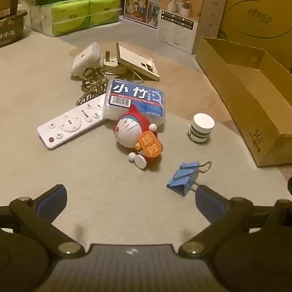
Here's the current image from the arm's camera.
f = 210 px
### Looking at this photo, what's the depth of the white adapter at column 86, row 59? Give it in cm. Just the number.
33.6

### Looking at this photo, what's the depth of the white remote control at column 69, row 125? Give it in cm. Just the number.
26.6

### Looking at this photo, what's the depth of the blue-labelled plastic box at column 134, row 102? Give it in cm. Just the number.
27.6

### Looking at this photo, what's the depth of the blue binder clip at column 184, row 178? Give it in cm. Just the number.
23.1

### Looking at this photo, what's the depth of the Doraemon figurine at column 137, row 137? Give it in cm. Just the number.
24.4

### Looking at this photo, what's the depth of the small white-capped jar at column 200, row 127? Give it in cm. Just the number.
27.4

